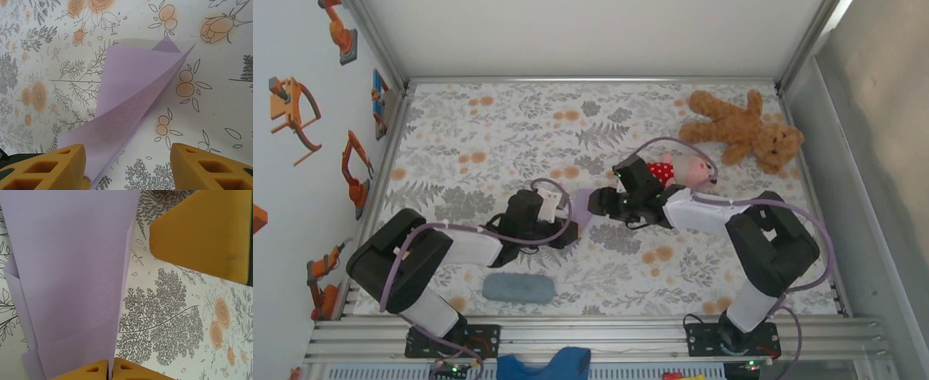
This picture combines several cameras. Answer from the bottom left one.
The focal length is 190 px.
### In the picture from the camera on the wrist, what's the up/down difference between the paper at (x=69, y=268) and the gripper's direction line in cm?
up: 3.8 centimeters

### Which way should I jog the tool to line it up with the paper at (x=69, y=268), left or right?
left

### Please estimate how far the paper at (x=69, y=268) lies ahead of the gripper tips along its pointing axis. Answer in cm.
4.1 centimeters

